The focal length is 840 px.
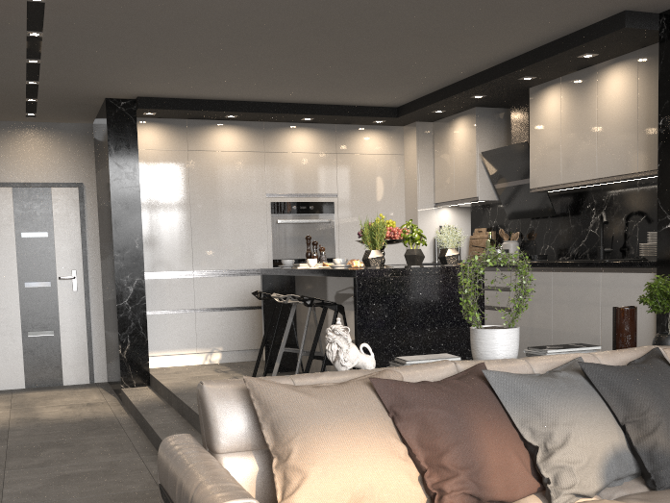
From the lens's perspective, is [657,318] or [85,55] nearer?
[657,318]

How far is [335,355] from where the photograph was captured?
11.0 feet

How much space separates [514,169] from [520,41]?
1662 millimetres

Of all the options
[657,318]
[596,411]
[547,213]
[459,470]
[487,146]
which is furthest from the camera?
[487,146]

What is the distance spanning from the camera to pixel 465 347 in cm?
544

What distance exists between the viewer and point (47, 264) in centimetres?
855

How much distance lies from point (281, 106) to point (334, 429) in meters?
5.56

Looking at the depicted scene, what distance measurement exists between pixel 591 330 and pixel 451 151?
285 centimetres

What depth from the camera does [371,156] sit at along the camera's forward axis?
8.65 metres

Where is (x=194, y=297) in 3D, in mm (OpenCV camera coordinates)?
(-1330, 444, 8003)

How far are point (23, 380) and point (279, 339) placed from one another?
2941 mm

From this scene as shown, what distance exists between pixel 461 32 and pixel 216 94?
8.54ft

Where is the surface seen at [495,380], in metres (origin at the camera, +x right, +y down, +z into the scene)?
(0.58, 0.46, 2.98)

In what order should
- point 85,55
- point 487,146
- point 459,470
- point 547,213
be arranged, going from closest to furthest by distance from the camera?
1. point 459,470
2. point 85,55
3. point 547,213
4. point 487,146

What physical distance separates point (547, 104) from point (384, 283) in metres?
2.39

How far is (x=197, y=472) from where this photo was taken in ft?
7.92

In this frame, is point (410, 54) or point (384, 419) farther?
point (410, 54)

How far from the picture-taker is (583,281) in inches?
235

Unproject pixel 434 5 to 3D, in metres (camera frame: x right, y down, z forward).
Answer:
(0.57, -1.39, 4.98)

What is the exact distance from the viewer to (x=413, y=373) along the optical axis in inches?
122

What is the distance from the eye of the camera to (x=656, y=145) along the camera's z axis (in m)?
5.55

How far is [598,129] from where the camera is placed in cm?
611

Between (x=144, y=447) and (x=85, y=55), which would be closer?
(x=144, y=447)
